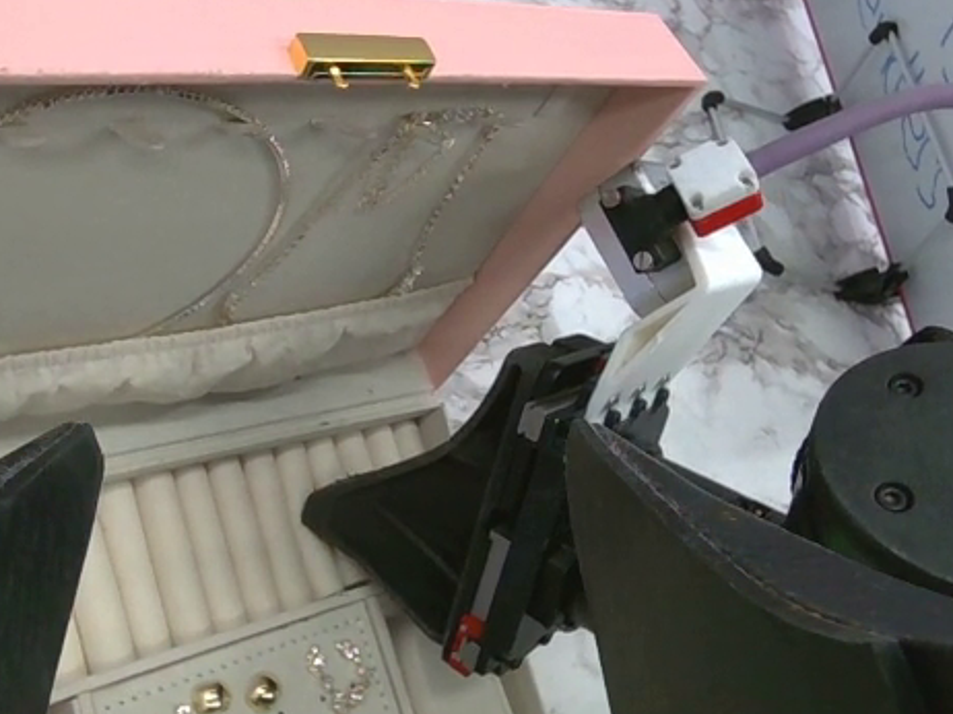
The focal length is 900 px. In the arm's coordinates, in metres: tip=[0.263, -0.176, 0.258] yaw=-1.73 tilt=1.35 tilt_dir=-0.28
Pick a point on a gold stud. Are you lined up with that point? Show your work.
Gold stud: pixel (209, 696)
Going straight down, the gripper lands at: (55, 622)
Offset right in the picture ≈ 0.039 m
Offset up in the picture ≈ -0.030 m
Picture right, in the arm's axes = (cos(yaw), sin(yaw)) = (cos(-1.73), sin(-1.73)) = (-0.159, -0.987)
Picture up, in the arm's axes = (-sin(yaw), cos(yaw)) = (0.987, -0.159)
Move = offset right * picture right + offset up * picture up = 0.039 * (-0.159, -0.987) + (-0.030) * (0.987, -0.159) = (-0.036, -0.034) m
Target = tip + move = (0.263, -0.176) + (-0.036, -0.034) = (0.227, -0.210) m
Length of the move = sqrt((-0.036)^2 + (-0.034)^2) = 0.050 m
Lined up (within 0.02 m)? 0.050 >= 0.02, so no
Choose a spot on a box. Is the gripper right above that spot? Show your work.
Box: pixel (155, 207)
Going straight down, the gripper lands at: (55, 622)
Offset right in the picture ≈ -0.019 m (measured parallel to the ground, though from here the point appears right of the landing spot)
Offset up in the picture ≈ 0.076 m
Picture right, in the arm's axes = (cos(yaw), sin(yaw)) = (cos(-1.73), sin(-1.73)) = (-0.159, -0.987)
Picture up, in the arm's axes = (-sin(yaw), cos(yaw)) = (0.987, -0.159)
Move = offset right * picture right + offset up * picture up = -0.019 * (-0.159, -0.987) + 0.076 * (0.987, -0.159) = (0.078, 0.007) m
Target = tip + move = (0.263, -0.176) + (0.078, 0.007) = (0.341, -0.169) m
Length of the move = sqrt(0.078^2 + 0.007^2) = 0.078 m
Lined up (within 0.02 m)? 0.078 >= 0.02, so no
